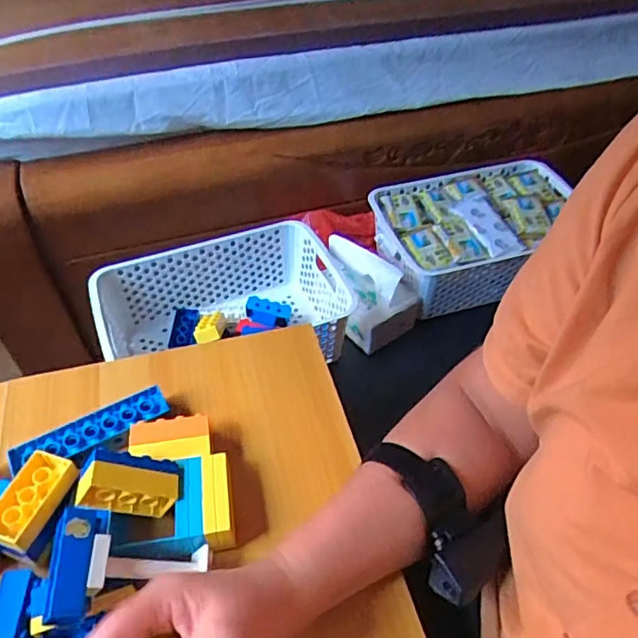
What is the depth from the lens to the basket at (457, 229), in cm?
85.6
